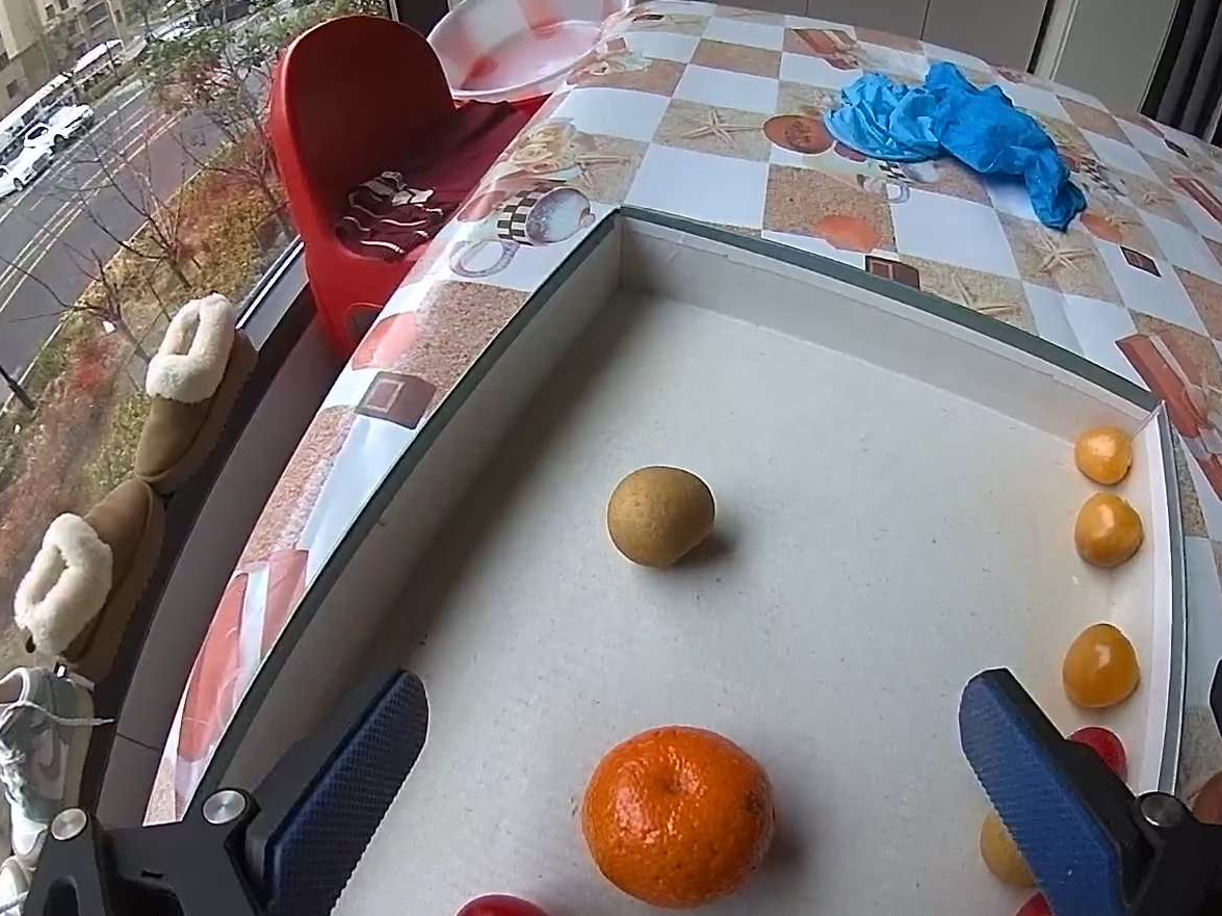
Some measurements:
If two balls were rolled at equal speed straight from the camera, one to the tangerine at [677, 815] and one to the blue crumpled glove, which object would be hit first, the blue crumpled glove or the tangerine at [677, 815]?
A: the blue crumpled glove B: the tangerine
B
If the photo is trimmed a little at a time from the bottom, which of the blue crumpled glove or the tangerine at [677, 815] gets cut off first?
A: the tangerine B: the blue crumpled glove
A
If a torch held at the camera lights two identical objects, which ends up lit more strongly, the blue crumpled glove or the brown longan?
A: the blue crumpled glove B: the brown longan
B
A point further along the ray from the blue crumpled glove past the tangerine at [677, 815] lies on which side of the tangerine at [677, 815], right or left?
A: right B: left
B
If a cord tied at the lens exactly reached the brown longan, would it be too short for the tangerine at [677, 815]?
A: no B: yes
A
